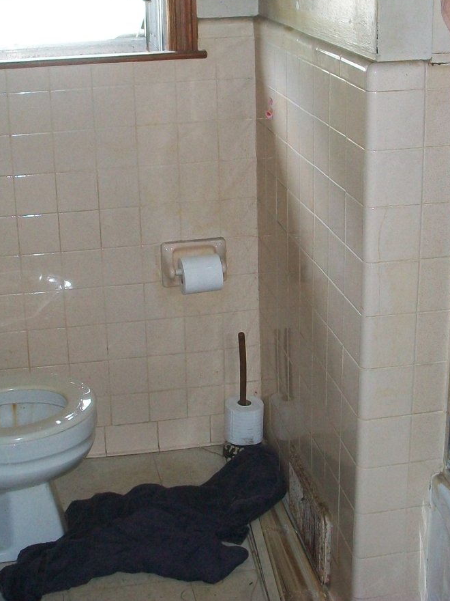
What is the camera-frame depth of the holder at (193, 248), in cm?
275.5
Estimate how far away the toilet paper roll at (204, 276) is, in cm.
273.3
